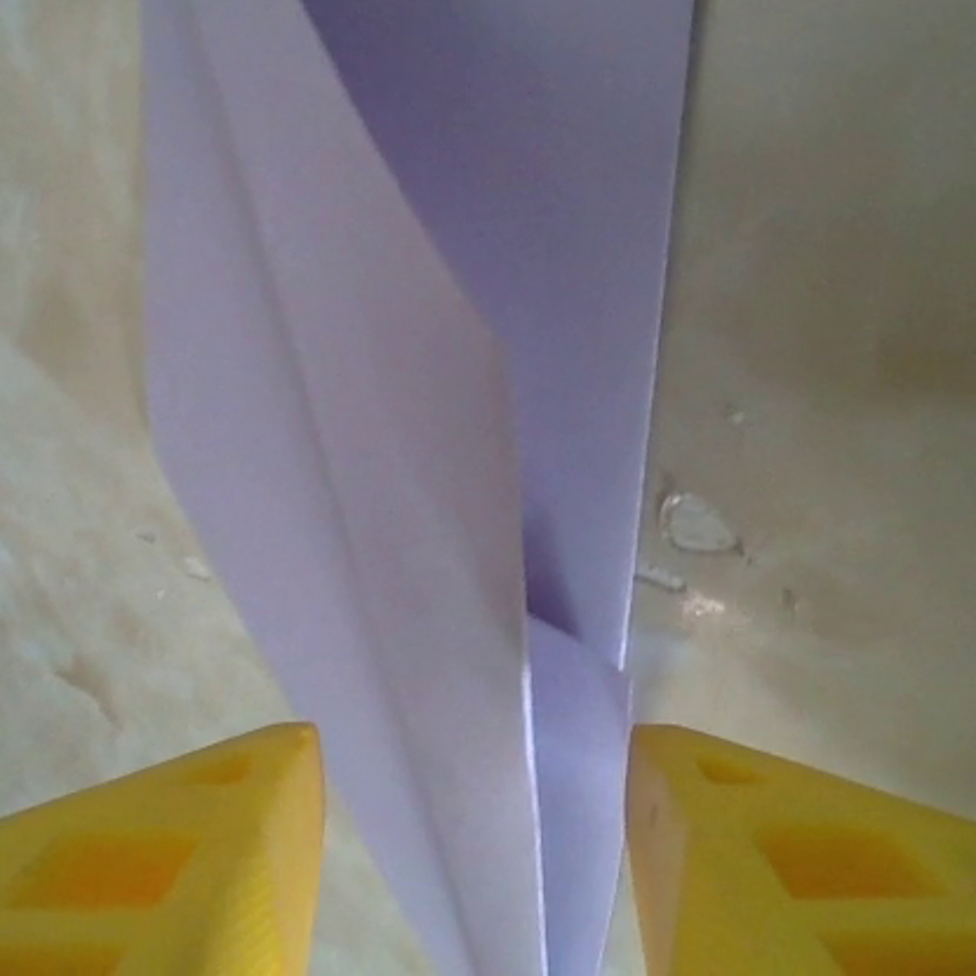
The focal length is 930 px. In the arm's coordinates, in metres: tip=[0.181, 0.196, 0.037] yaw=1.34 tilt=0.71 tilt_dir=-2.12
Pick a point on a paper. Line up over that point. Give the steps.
Paper: pixel (337, 429)
Going straight down, the gripper lands at: (618, 664)
Gap right in the image ≈ -0.046 m
Gap up in the image ≈ 0.023 m
Image right, in the arm's axes = (cos(yaw), sin(yaw)) = (cos(1.34), sin(1.34)) = (0.229, 0.973)
Image up, in the arm's axes = (-sin(yaw), cos(yaw)) = (-0.973, 0.229)
Move = gap right * image right + gap up * image up = -0.046 * (0.229, 0.973) + 0.023 * (-0.973, 0.229) = (-0.033, -0.039) m
Goal = tip + move = (0.181, 0.196) + (-0.033, -0.039) = (0.148, 0.157) m
Distance to move = sqrt((-0.033)^2 + (-0.039)^2) = 0.051 m
Lined up before moving (within 0.02 m)? 0.051 >= 0.02, so no
